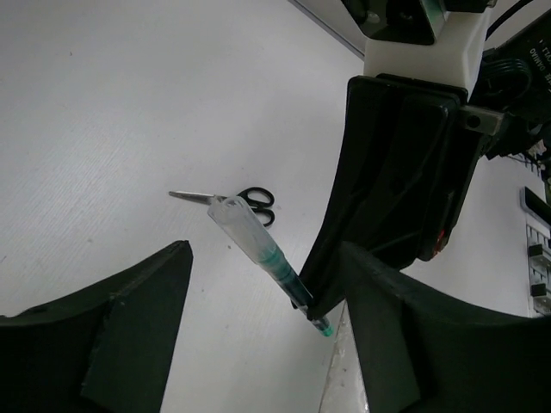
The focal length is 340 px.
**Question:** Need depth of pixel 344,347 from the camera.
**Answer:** 50.7 cm, roughly.

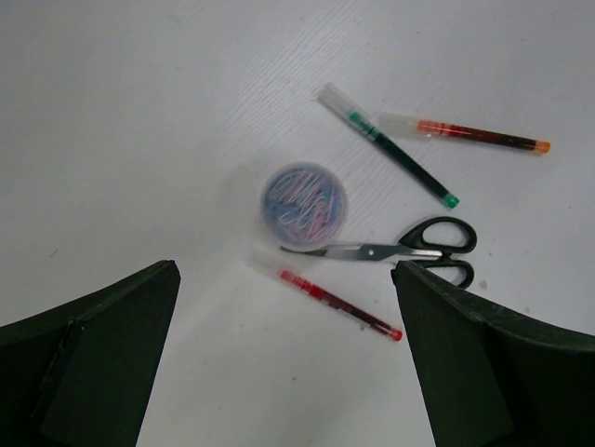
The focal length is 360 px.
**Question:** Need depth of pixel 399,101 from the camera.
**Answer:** 28.6 cm, roughly.

